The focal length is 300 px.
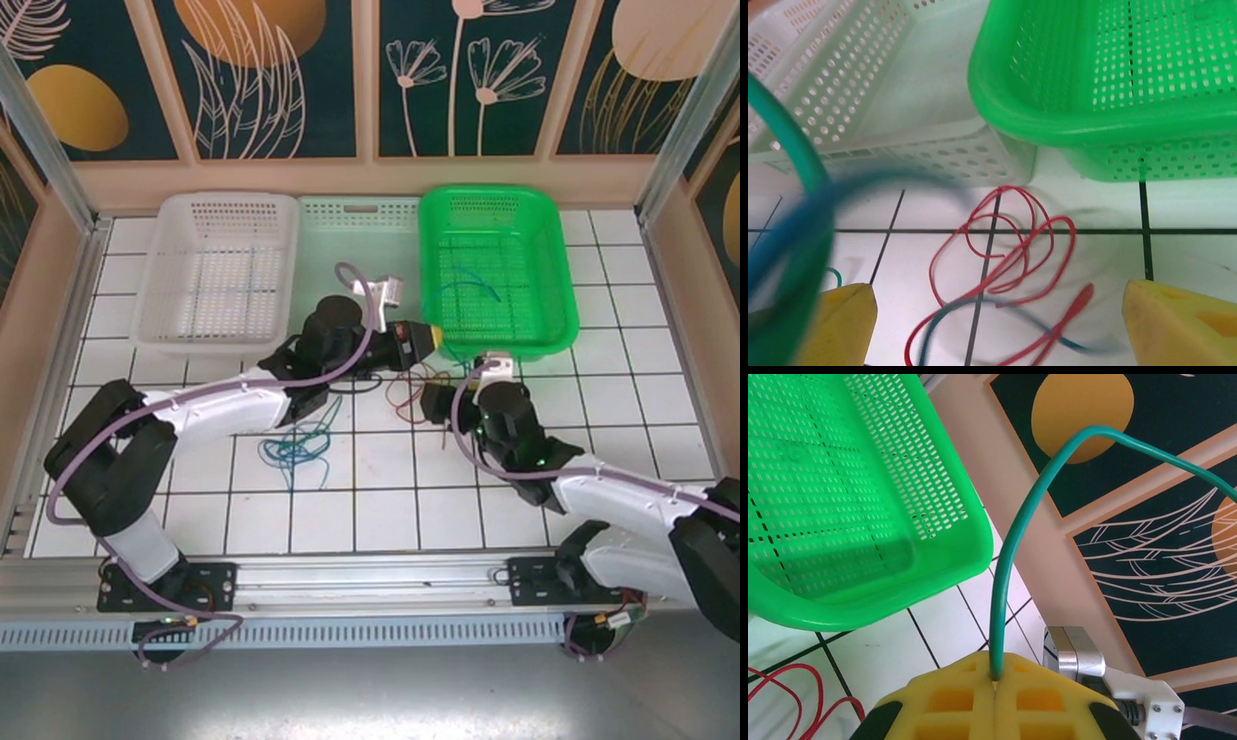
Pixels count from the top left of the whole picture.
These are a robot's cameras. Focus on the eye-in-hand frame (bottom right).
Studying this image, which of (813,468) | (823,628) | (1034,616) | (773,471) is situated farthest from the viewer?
(1034,616)

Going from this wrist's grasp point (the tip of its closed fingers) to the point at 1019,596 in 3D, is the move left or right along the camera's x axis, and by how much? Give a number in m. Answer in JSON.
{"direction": "right", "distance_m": 0.051}

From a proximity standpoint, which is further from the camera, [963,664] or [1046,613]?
[1046,613]

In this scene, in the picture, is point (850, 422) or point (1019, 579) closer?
point (850, 422)

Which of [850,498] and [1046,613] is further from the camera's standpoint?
[1046,613]

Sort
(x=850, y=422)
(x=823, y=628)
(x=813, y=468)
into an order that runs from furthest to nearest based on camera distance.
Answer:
(x=850, y=422) → (x=813, y=468) → (x=823, y=628)

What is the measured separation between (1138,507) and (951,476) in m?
0.353

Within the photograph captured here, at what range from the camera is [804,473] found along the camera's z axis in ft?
0.979

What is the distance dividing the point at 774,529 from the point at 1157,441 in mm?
550

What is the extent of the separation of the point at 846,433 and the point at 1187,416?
50.7cm

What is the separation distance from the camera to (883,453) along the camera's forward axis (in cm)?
38.1

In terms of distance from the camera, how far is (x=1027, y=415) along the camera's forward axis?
58.4 centimetres

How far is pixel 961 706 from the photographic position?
0.070m

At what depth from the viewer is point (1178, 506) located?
1.654 ft

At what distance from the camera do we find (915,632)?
33.1 centimetres

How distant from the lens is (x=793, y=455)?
297 mm

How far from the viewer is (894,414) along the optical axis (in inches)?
14.62

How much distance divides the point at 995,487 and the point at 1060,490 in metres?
0.136

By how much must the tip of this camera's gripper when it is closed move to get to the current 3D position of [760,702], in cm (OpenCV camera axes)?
(-15.7, 6.3, 10.8)

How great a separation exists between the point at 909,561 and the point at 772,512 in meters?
0.146

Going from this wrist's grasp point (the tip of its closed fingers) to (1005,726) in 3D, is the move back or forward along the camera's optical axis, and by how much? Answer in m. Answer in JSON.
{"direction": "back", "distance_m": 0.038}

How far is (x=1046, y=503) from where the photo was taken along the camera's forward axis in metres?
0.601

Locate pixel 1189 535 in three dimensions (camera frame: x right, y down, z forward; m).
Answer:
(0.334, -0.040, 0.505)

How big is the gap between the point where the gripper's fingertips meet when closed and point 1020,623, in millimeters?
432

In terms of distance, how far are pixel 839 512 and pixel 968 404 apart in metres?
0.436

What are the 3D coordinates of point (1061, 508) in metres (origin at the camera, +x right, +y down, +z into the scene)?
(0.138, -0.098, 0.591)

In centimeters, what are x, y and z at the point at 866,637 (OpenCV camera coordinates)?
(-11.7, 7.4, 28.3)
